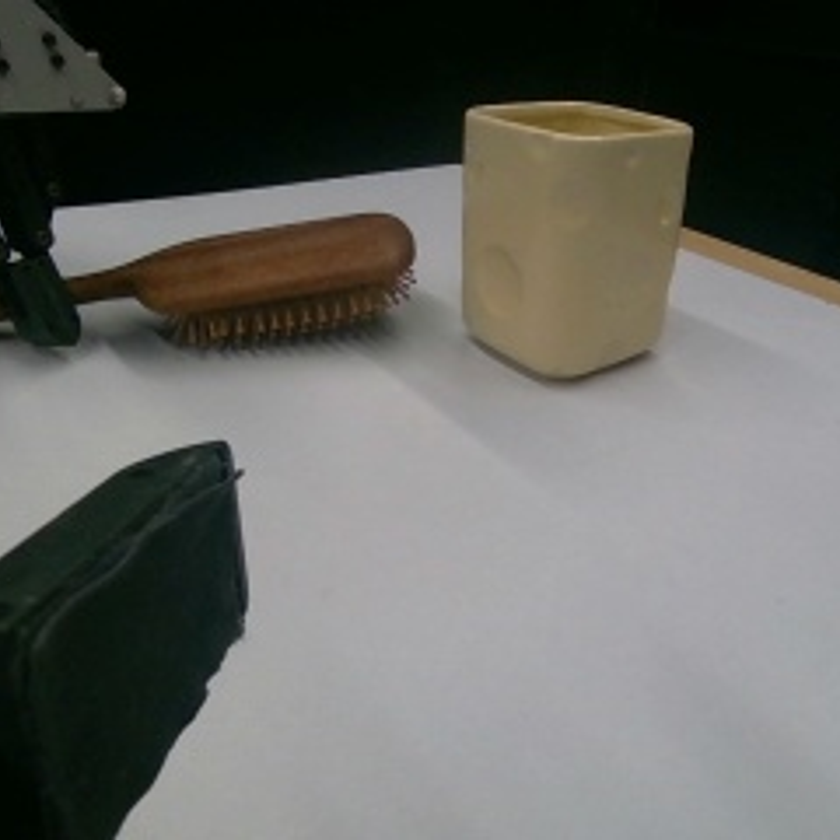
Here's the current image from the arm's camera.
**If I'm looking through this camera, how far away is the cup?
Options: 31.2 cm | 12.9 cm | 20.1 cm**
31.2 cm

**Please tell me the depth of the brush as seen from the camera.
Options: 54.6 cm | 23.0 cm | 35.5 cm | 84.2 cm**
35.5 cm

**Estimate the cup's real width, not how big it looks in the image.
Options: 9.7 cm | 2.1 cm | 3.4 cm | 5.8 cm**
9.7 cm

